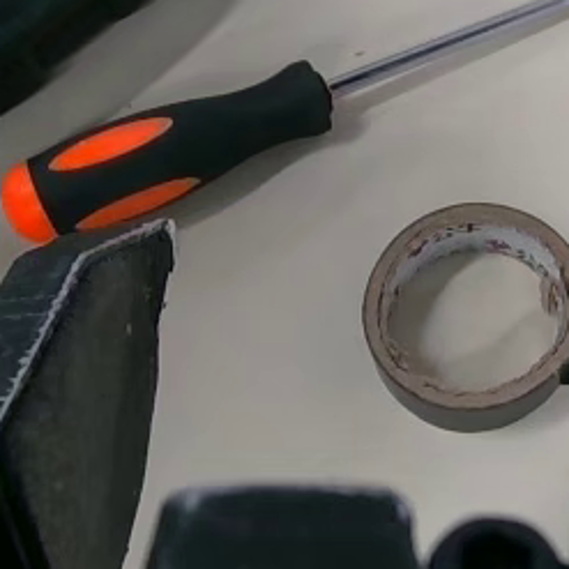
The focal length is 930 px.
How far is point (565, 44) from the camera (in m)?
0.241
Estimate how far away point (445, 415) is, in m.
0.196
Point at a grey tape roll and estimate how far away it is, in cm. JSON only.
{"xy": [496, 229], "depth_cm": 21.0}
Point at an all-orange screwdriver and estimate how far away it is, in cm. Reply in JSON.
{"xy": [134, 164], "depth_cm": 22.0}
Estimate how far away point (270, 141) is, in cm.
23.1
